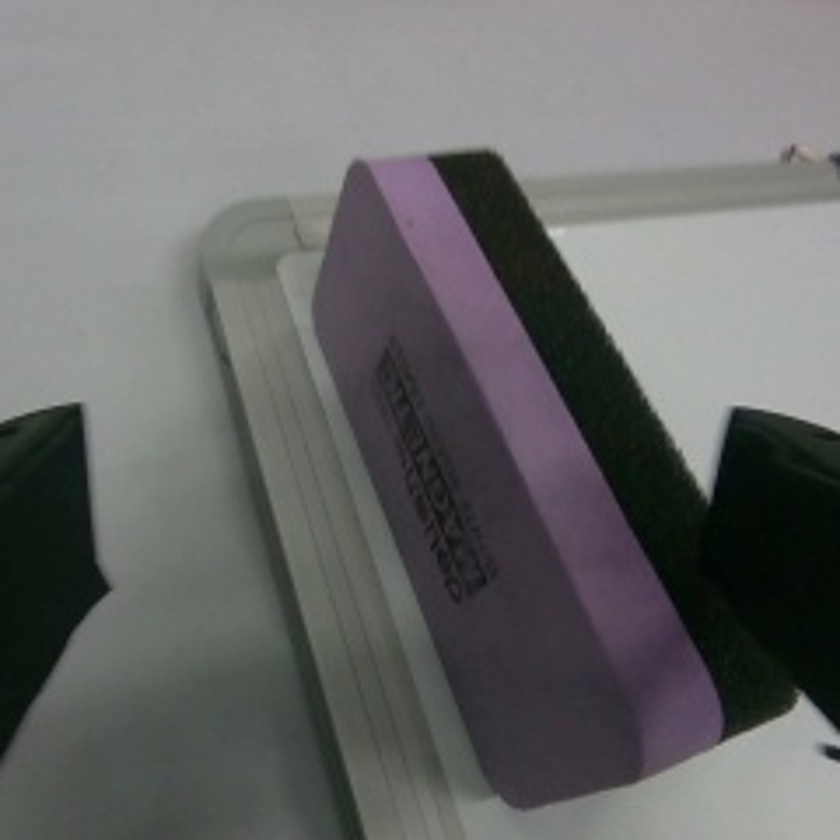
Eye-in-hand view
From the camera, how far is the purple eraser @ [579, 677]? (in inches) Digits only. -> 4.1
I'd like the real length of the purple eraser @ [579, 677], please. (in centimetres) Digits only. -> 10.8
